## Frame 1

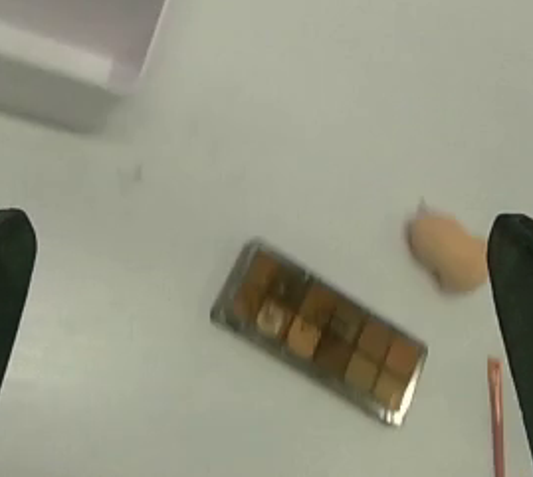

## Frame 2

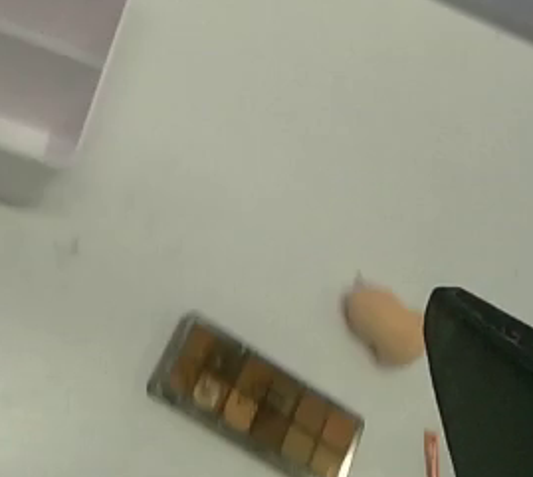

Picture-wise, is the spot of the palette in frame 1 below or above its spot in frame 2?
above
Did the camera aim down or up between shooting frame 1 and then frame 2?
up
